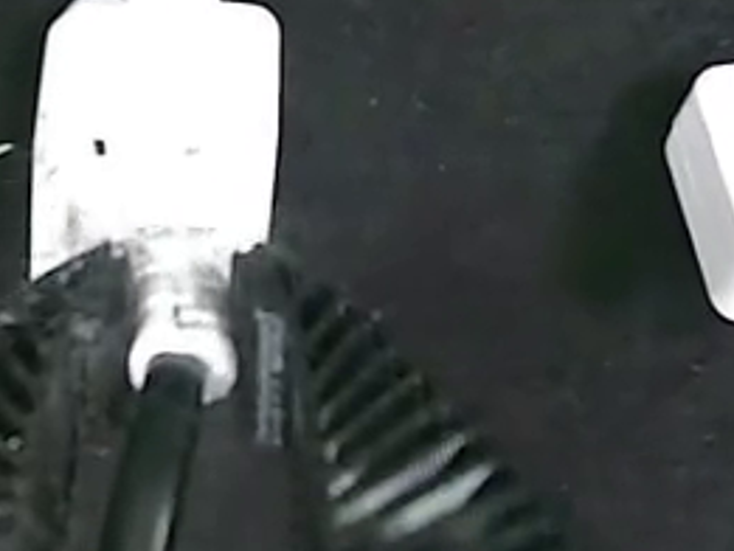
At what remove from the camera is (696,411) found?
20.4 cm

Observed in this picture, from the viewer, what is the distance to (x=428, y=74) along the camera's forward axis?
17.1 cm

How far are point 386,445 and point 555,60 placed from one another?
8.5 cm

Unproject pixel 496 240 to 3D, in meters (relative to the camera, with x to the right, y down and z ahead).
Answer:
(0.018, -0.005, 0.185)

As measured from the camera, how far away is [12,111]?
0.167m

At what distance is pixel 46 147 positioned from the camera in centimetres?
15.4

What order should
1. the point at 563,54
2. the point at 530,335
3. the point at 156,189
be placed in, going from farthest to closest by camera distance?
the point at 530,335
the point at 563,54
the point at 156,189

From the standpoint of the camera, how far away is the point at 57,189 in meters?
0.152

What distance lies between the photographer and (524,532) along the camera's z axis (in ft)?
0.312

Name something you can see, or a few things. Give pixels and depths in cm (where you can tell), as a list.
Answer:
- white plug [181,299]
- white outlet socket [156,125]: 14.9 cm

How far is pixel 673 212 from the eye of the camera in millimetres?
186

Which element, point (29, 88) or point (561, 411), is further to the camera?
point (561, 411)

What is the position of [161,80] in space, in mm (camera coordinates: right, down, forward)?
(-24, -23, 150)

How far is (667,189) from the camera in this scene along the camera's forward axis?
0.184 m

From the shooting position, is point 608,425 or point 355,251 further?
point 608,425

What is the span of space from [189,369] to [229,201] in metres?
0.028

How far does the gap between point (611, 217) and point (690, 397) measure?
0.113ft

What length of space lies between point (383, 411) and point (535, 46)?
0.261 feet
